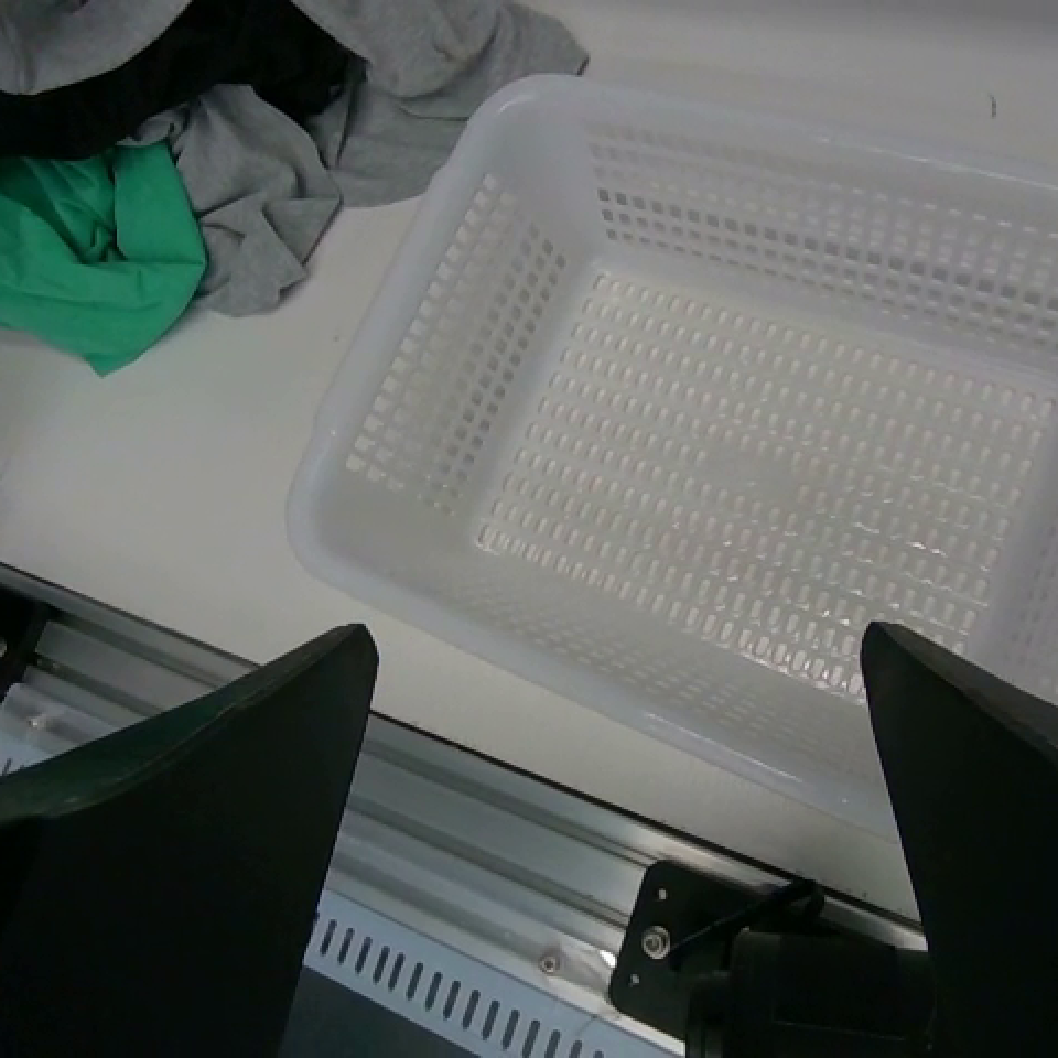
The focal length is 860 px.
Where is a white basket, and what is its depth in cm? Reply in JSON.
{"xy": [710, 386], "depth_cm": 46.3}
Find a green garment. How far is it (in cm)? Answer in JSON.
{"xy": [82, 254], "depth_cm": 54.3}
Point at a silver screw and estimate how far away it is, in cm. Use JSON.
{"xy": [655, 942], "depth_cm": 39.6}
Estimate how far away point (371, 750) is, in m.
0.46
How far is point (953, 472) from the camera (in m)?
0.42
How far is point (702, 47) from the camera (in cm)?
52.5
